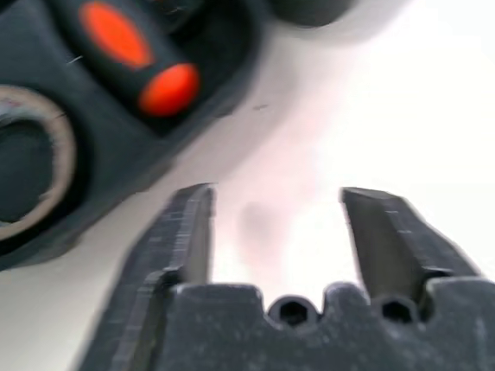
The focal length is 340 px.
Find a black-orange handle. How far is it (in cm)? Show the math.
Position in the image: (117, 36)
Edge pixels: (85, 62), (148, 14)
Apparent size = √((148 - 85)² + (62 - 14)²) = 79 px
Physical size ≈ 3.1 cm
Depth = focal length · physical size / apparent size = 340 · 3.1 / 79 = 13.3 cm
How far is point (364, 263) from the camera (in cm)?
9.1
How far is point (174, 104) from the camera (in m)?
0.126
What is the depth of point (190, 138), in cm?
12.0
